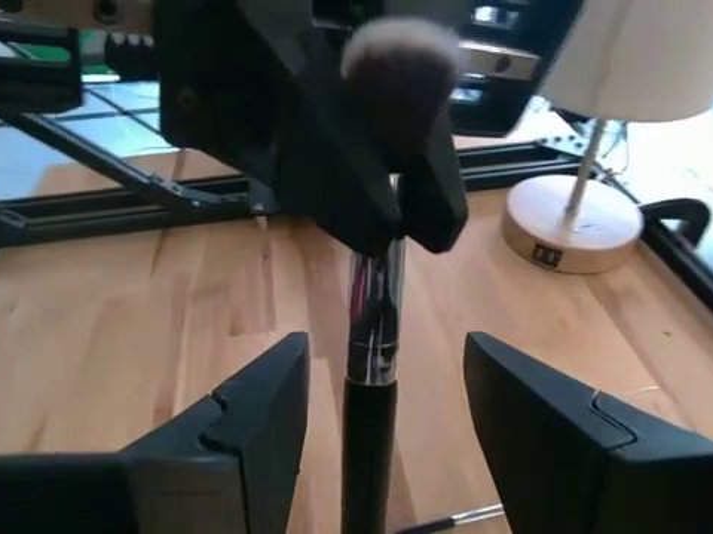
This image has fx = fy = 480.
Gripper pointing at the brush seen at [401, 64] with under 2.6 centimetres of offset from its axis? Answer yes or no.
No
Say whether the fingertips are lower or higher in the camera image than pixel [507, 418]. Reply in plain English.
In the camera image, the fingertips appear higher than pixel [507, 418].
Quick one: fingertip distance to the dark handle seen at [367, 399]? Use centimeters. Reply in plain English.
The separation between the fingertips and the dark handle seen at [367, 399] measures 1.3 centimetres.
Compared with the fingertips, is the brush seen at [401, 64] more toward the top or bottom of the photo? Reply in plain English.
The brush seen at [401, 64] is nearer the top of the photo than the fingertips.
